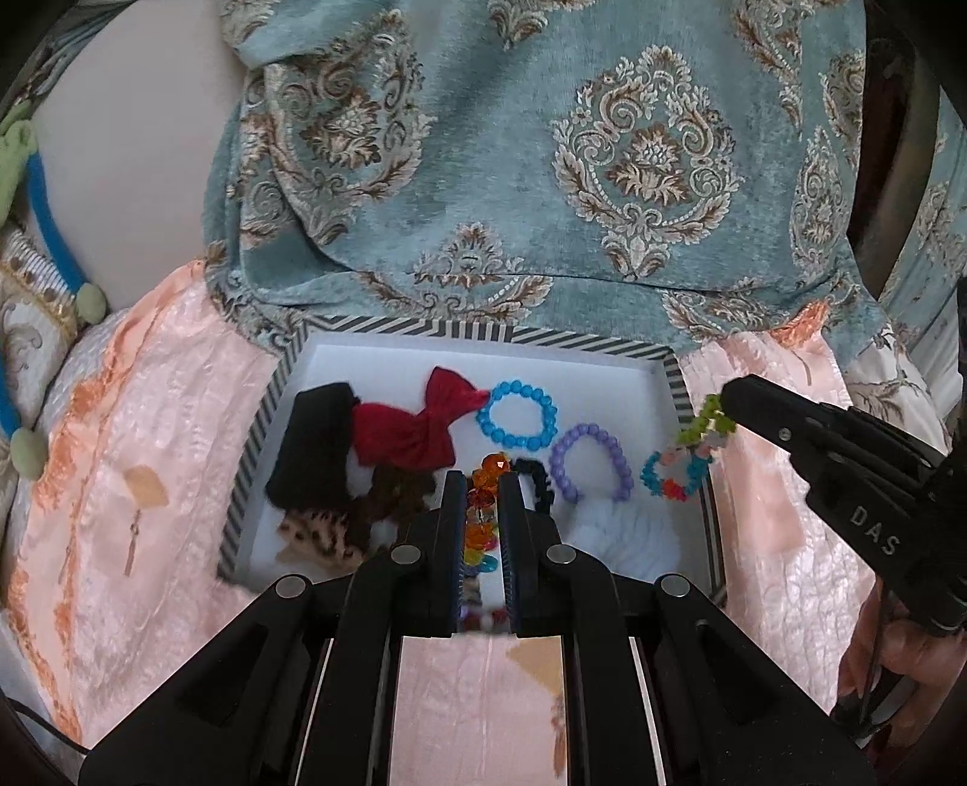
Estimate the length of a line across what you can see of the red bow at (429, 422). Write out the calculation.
Physical size ≈ 10.6 cm
Opposite edges: (357, 457), (489, 394)
Size in the image = √((489 - 357)² + (457 - 394)²) = 146 px
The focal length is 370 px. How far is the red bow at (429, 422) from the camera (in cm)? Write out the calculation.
Distance = focal length · physical size / size in the image = 370 · 10.6 / 146 = 26.9 cm
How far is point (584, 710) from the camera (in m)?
0.040
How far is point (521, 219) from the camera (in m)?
0.327
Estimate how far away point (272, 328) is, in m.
0.325
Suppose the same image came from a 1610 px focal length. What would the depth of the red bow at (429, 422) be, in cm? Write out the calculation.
Distance = focal length · physical size / size in the image = 1610 · 10.6 / 146 = 116.9 cm
